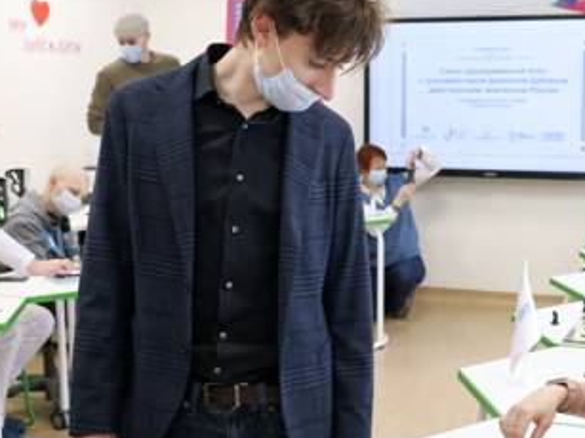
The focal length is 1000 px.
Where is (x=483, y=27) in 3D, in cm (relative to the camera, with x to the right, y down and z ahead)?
(137, -137, 714)

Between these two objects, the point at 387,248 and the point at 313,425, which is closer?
the point at 313,425

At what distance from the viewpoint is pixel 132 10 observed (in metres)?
8.18

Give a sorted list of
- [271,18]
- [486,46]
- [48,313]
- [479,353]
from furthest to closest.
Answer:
1. [486,46]
2. [479,353]
3. [48,313]
4. [271,18]

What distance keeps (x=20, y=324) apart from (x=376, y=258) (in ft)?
8.22

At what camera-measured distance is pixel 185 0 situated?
815 cm

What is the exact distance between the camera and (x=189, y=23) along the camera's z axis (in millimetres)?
8157

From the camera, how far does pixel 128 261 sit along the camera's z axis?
1778 millimetres

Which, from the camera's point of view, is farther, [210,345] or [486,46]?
[486,46]

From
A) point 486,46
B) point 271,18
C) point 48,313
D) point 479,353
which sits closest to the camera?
point 271,18

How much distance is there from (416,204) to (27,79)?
296 cm

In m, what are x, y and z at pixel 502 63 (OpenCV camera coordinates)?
(1.50, -1.11, 7.12)

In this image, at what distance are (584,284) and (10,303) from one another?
7.36 feet

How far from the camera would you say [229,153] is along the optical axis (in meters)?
1.75

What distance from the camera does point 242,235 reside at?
174 centimetres

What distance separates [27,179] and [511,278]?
11.6 ft

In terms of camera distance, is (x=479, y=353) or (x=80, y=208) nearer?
(x=80, y=208)

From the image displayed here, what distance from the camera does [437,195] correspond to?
757 cm

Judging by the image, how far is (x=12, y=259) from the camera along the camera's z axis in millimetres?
4307

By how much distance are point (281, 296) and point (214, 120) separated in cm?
33

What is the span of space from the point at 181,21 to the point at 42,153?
5.79ft

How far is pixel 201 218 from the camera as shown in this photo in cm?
174

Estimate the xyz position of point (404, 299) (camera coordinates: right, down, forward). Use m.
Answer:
(0.79, 0.57, 7.02)
